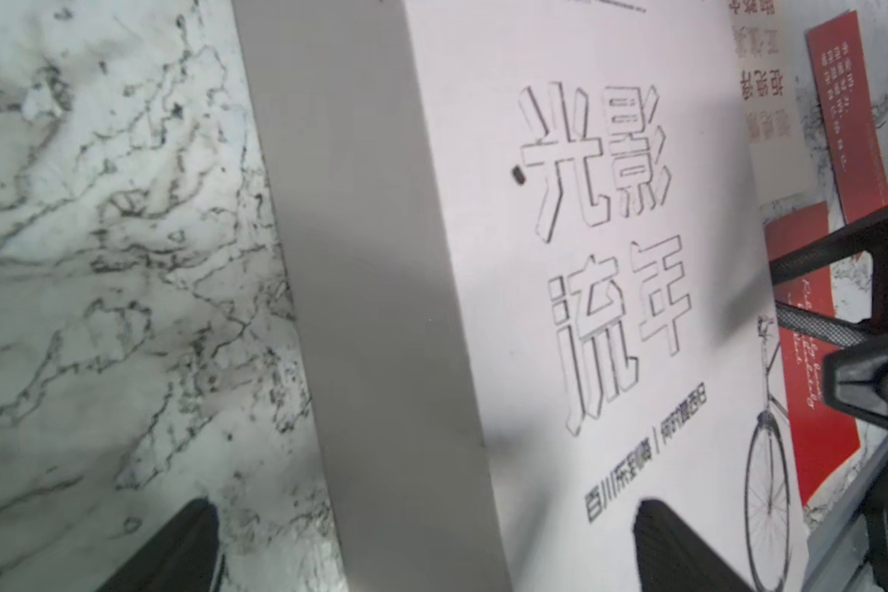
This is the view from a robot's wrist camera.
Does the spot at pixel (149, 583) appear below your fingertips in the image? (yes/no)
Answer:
yes
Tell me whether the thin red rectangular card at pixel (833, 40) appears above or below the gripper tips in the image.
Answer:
above
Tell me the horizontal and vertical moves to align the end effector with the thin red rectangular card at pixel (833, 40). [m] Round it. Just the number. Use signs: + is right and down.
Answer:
0.27, -0.05
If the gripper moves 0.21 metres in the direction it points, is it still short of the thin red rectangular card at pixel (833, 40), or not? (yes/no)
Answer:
yes
